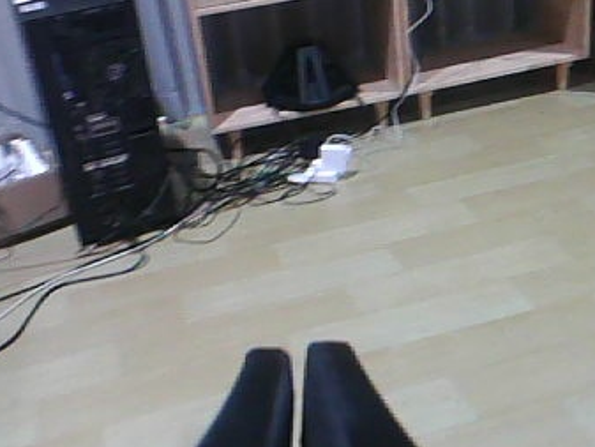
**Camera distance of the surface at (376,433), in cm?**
9.2 cm from the camera.

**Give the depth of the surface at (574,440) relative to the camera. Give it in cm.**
Somewhere near 139.7 cm.

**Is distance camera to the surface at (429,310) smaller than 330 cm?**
yes

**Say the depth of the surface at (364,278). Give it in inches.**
I'd say 74.2 in.

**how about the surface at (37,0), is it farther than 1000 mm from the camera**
yes

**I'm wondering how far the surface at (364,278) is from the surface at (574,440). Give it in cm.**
Roughly 60.9 cm.

